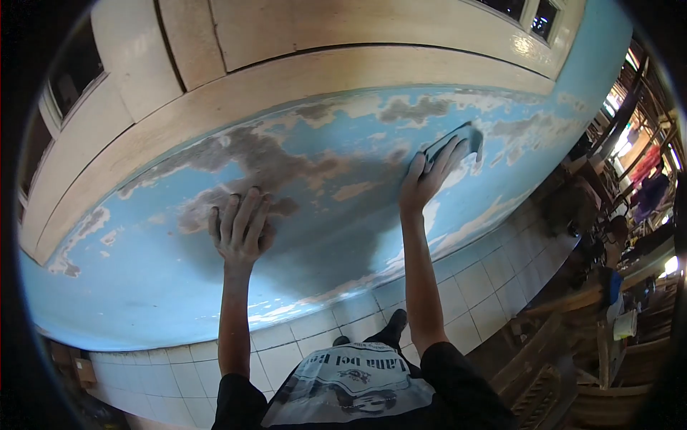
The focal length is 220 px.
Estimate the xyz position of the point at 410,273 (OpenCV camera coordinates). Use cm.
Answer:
(10.1, 9.7, 38.7)

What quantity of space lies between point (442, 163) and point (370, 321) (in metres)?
1.298

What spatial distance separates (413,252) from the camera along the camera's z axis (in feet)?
1.247

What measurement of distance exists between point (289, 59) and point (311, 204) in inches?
8.44

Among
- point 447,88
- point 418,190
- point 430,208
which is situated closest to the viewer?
point 447,88

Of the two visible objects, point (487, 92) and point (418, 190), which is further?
point (418, 190)

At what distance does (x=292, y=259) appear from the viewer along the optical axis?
0.464 m

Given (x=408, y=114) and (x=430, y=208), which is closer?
(x=408, y=114)

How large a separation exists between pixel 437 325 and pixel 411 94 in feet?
1.208

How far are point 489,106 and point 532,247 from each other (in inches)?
81.95

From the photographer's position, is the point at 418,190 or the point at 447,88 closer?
the point at 447,88

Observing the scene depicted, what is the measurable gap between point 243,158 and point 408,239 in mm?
303

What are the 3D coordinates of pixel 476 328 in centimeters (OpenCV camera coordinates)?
(91.9, 82.4, 134.7)

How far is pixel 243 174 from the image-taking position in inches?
8.50

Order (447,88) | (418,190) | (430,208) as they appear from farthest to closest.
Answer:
(430,208)
(418,190)
(447,88)

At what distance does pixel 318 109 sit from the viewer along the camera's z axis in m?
0.187

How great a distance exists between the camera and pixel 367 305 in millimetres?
1422

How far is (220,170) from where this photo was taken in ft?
0.635

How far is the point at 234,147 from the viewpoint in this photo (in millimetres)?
179

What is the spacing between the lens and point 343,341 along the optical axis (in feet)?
4.217

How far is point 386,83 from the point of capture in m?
0.187

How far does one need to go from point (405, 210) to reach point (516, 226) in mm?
2070

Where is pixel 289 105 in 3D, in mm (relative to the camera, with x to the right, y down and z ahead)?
(-59, -103, 173)
